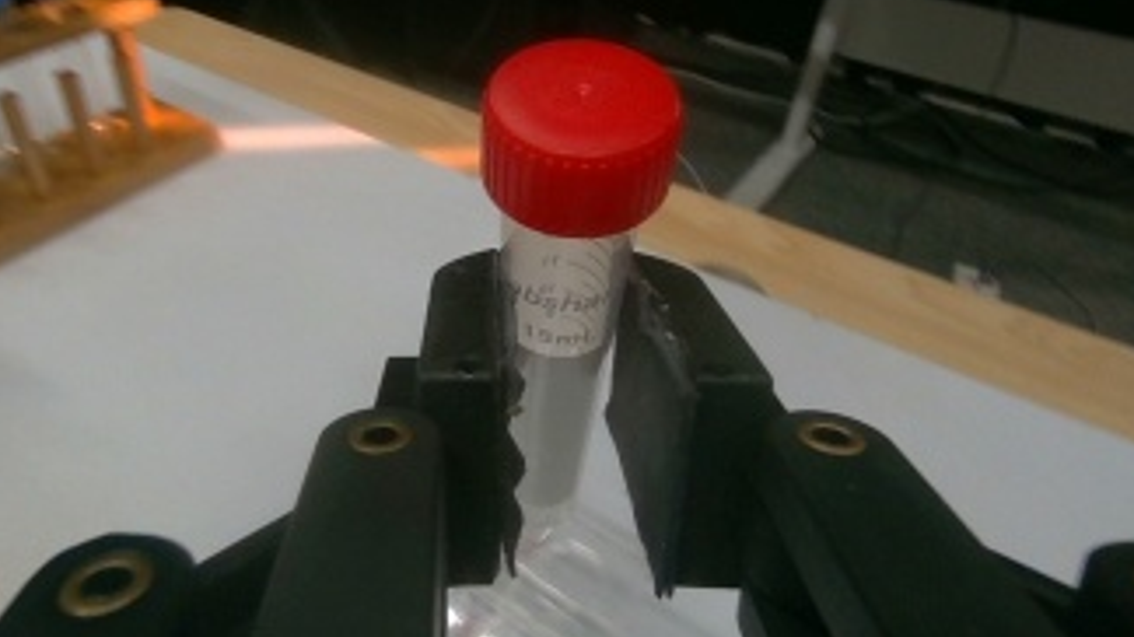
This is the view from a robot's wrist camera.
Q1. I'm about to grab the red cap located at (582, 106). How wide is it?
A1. 1.6 centimetres

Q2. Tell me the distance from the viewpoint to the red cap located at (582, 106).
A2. 6.3 centimetres

